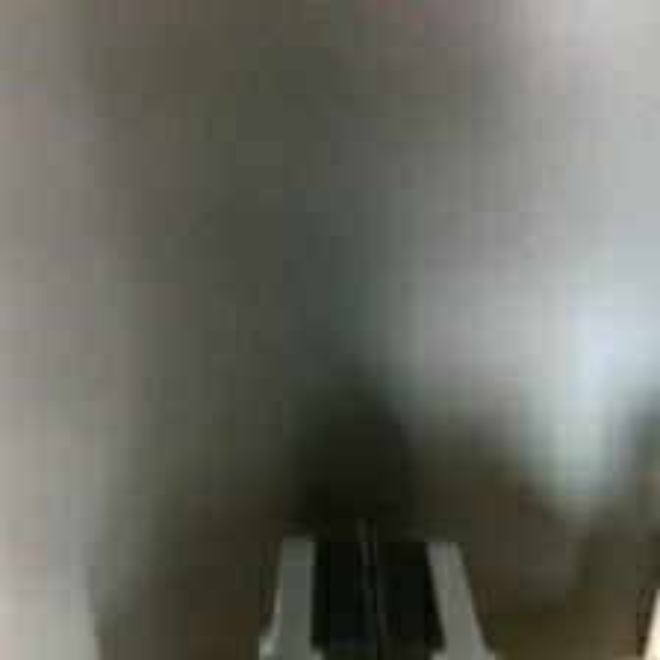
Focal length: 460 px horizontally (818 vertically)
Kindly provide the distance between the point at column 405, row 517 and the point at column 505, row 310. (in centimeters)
2.9 cm

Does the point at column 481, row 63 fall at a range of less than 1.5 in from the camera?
no

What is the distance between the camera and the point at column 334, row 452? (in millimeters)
85 mm

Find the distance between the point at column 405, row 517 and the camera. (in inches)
3.5 in

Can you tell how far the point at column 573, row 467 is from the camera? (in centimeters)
8.9 cm

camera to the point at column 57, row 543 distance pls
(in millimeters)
86 mm

